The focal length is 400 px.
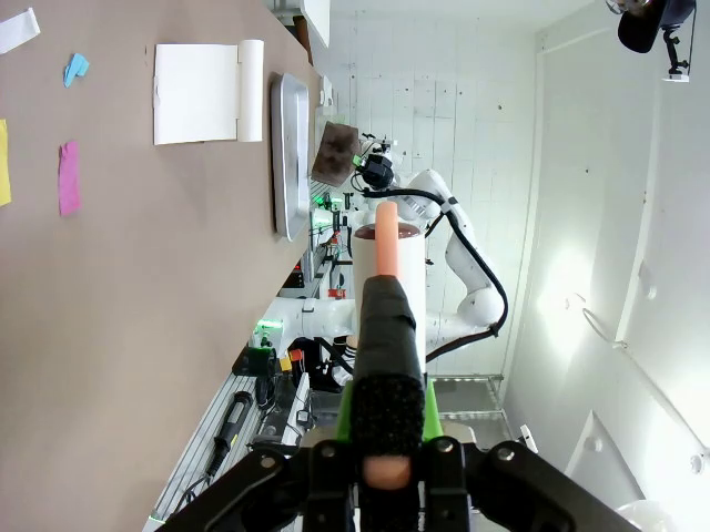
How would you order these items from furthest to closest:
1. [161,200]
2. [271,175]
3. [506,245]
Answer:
[506,245] → [271,175] → [161,200]

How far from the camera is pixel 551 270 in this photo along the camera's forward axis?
11.136 ft

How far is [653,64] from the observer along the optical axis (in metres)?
1.639

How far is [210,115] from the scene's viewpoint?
36.4cm

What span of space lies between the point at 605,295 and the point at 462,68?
2.449 m

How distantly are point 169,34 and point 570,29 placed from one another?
11.314 ft

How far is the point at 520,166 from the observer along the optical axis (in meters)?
3.723

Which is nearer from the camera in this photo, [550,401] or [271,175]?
[271,175]

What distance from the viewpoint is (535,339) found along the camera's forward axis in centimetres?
372.7

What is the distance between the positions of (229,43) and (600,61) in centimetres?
284.6

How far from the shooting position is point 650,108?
1770 mm

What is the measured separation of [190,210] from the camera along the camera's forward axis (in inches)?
17.24

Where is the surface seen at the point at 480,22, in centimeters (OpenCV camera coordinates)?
(121.0, -240.4, 322.6)

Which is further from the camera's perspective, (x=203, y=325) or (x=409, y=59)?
(x=409, y=59)

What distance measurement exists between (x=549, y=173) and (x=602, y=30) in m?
1.500

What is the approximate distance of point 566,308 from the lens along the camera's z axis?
3.059m

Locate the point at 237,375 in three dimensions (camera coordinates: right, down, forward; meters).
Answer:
(-0.309, 0.271, 1.009)

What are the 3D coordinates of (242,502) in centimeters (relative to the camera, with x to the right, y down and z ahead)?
(-2.6, 5.3, 8.0)

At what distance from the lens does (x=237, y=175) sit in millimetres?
592

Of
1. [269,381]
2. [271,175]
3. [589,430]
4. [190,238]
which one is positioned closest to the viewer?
[190,238]

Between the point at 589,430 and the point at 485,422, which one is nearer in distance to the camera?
the point at 589,430

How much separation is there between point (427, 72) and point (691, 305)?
9.941 feet

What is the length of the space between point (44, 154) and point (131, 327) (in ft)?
0.575
